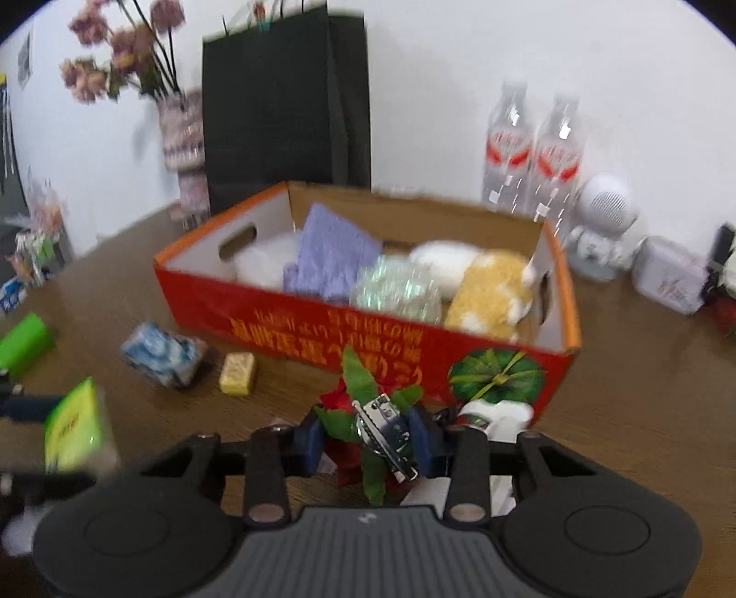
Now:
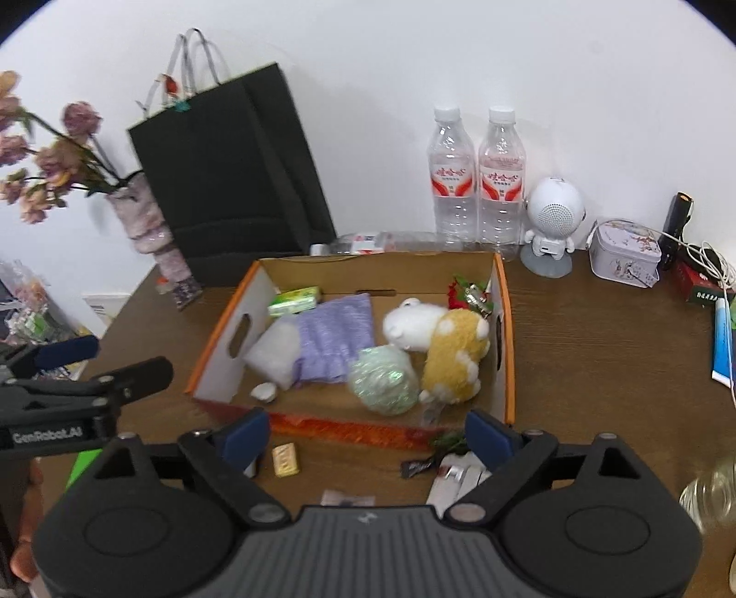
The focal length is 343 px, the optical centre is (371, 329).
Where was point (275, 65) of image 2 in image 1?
[361, 17]
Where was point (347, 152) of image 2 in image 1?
[406, 114]
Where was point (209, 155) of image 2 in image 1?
[273, 71]
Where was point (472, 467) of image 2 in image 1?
[509, 418]
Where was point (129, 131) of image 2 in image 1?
[205, 45]
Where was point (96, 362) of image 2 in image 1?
[78, 268]
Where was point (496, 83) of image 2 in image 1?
[563, 73]
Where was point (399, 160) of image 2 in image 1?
[455, 131]
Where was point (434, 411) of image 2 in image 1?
hidden
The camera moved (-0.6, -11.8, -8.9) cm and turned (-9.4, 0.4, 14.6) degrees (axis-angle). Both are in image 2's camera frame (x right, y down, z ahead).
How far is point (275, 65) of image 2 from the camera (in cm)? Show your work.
Same point in image 1: (361, 17)
Lens distortion: too large to triangulate
Depth ≈ 34.0 cm
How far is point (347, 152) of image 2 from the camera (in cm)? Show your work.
Same point in image 1: (406, 114)
Lens distortion: too large to triangulate
Depth ≈ 45.3 cm
